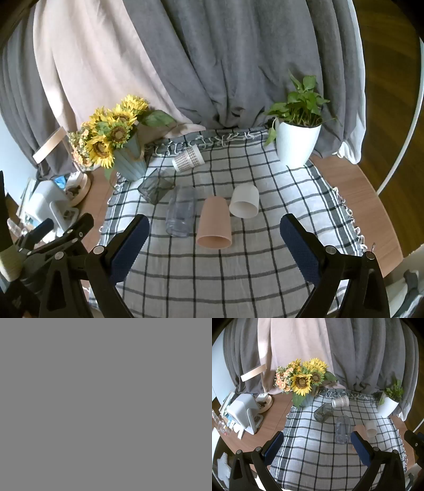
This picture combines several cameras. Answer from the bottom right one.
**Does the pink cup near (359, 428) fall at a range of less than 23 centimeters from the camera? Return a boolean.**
False

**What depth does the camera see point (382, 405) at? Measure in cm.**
40.1 centimeters.

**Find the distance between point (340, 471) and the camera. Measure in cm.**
I'd estimate 23.5 centimeters.

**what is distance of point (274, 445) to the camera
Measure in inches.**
Roughly 3.1 inches.

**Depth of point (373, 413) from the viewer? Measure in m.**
0.454 meters, roughly.

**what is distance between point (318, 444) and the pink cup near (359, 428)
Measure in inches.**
Best guess: 7.7 inches.

